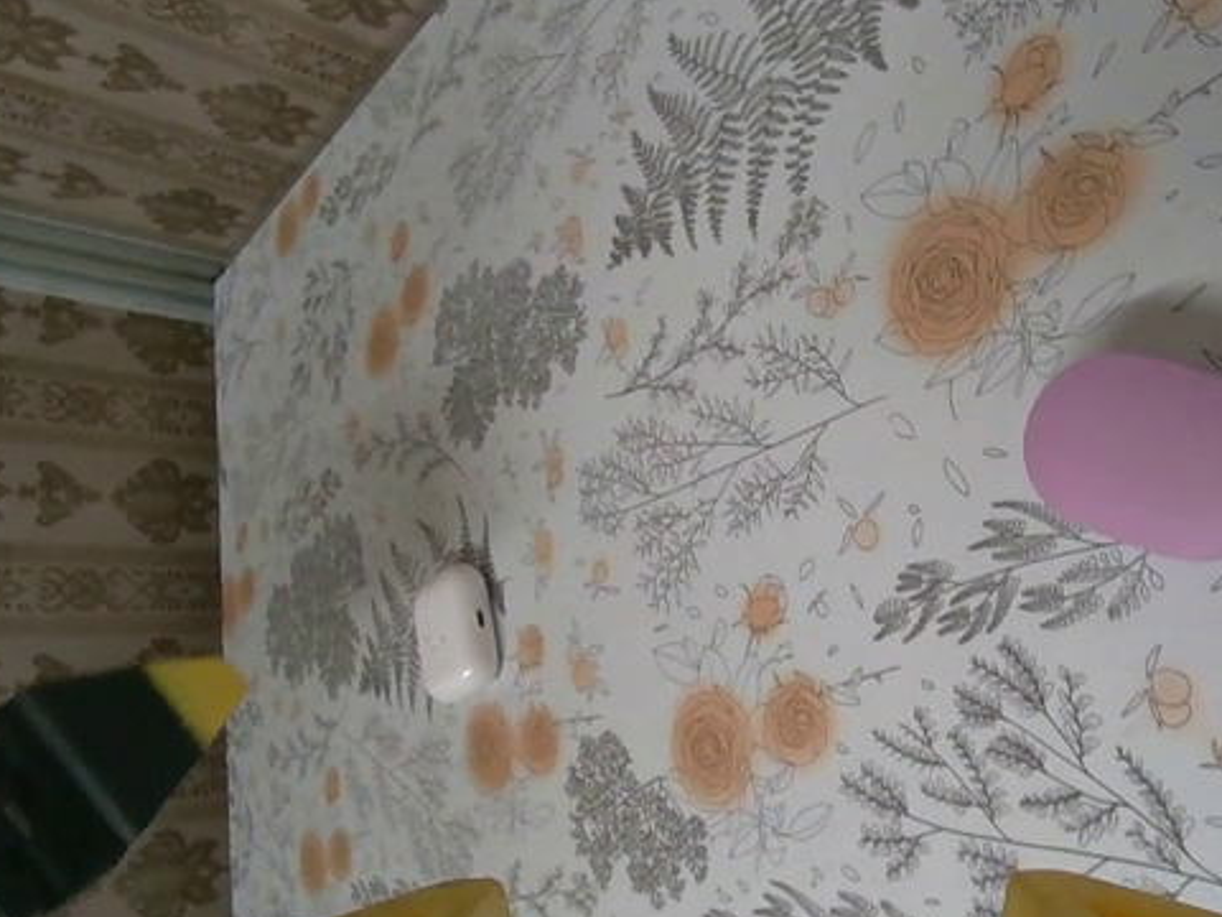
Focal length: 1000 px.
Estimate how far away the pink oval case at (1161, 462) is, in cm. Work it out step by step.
Actual span ≈ 4.0 cm
Endpoints: (1134, 547), (1193, 368)
Apparent span = √((1193 - 1134)² + (547 - 368)²) = 188 px
Distance = focal length · actual span / apparent span = 1000 · 4.0 / 188 = 21.3 cm
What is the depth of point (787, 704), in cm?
32.0
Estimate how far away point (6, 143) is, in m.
0.643
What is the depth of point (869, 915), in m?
0.293
